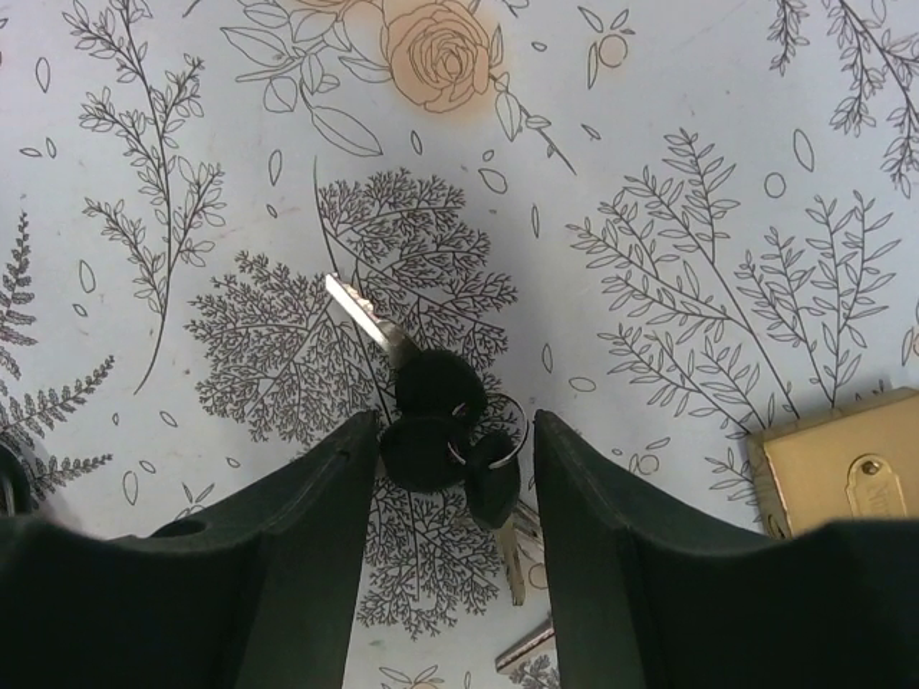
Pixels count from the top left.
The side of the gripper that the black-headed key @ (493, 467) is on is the right.
